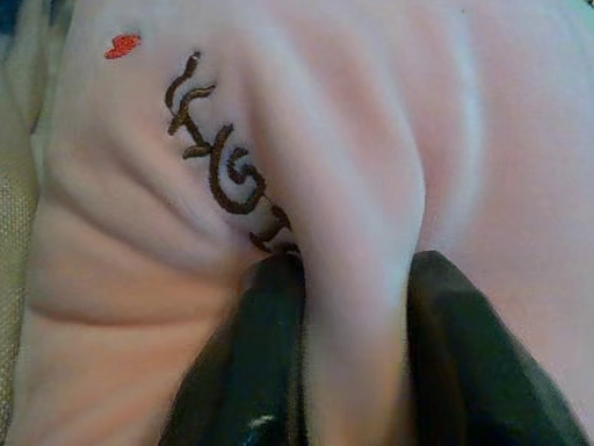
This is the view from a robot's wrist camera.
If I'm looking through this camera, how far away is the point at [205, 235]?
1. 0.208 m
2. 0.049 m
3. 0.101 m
3
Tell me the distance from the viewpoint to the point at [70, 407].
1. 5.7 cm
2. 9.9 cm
2
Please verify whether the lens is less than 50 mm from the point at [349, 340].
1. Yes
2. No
2
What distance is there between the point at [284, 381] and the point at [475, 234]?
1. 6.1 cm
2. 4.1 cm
1
